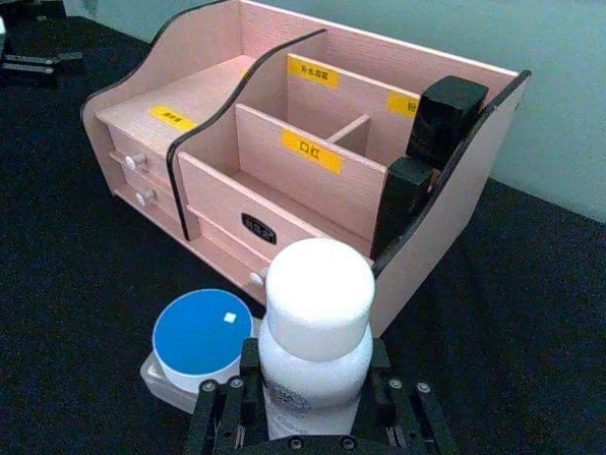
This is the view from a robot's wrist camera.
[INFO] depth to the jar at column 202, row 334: 0.214 m.
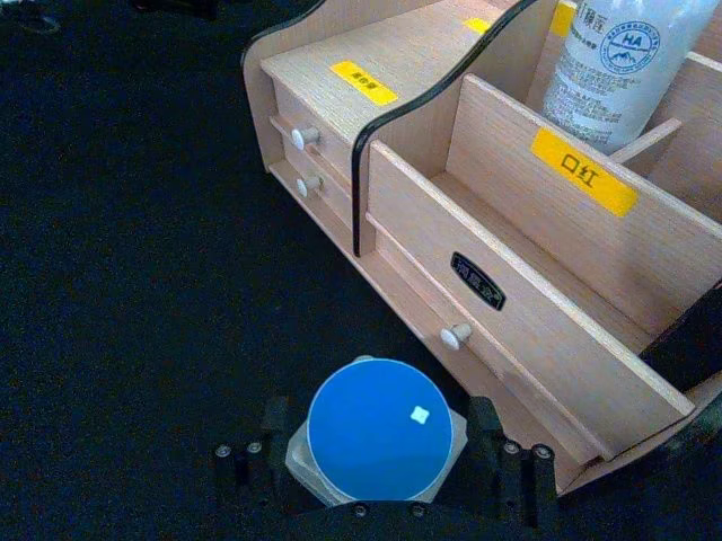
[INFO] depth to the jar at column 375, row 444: 0.160 m.
